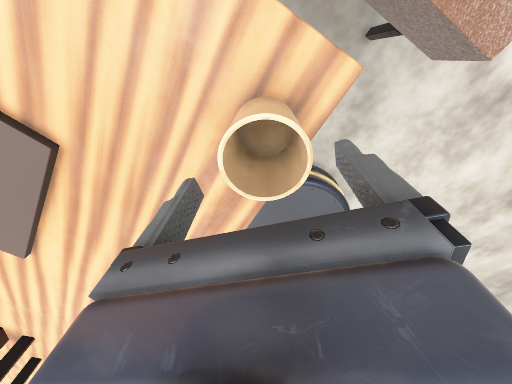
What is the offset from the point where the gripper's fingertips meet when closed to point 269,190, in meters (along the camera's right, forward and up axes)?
(0.007, 0.028, -0.015)

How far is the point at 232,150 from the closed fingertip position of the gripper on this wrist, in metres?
0.055

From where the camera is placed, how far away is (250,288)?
0.169 ft

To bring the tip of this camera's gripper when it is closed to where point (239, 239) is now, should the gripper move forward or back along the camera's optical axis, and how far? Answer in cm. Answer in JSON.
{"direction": "back", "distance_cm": 8.7}

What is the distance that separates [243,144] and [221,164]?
0.284 feet

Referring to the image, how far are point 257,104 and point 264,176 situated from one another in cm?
7.0

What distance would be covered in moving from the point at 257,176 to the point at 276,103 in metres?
0.072

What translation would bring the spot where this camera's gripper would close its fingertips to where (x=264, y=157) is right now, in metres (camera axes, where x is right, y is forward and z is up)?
(0.005, 0.086, 0.026)

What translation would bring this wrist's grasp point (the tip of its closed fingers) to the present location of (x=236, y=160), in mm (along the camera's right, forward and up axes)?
(-25, 44, 16)

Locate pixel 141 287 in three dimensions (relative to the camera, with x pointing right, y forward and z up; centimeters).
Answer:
(-3.7, 6.3, -3.1)

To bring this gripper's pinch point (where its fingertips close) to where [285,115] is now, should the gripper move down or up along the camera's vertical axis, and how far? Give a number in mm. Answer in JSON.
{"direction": "up", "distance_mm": 39}

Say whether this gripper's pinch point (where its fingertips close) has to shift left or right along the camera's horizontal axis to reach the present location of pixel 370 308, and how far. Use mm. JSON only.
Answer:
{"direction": "right", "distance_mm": 18}

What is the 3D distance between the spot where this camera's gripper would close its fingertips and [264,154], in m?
0.092

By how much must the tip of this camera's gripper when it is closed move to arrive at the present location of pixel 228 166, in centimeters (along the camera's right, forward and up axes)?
(-3.0, 1.8, 0.6)

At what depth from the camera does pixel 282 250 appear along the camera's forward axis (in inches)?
2.33

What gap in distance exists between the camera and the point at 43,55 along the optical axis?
19.6 centimetres

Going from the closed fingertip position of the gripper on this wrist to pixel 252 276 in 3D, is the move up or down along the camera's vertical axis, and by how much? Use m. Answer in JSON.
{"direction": "down", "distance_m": 0.041}

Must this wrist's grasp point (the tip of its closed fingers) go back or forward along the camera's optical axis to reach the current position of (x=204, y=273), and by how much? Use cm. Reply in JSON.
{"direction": "back", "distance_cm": 9.5}

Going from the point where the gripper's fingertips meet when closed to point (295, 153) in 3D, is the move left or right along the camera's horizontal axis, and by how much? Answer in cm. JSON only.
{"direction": "right", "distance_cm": 3.5}

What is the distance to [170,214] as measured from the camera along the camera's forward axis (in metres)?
0.122
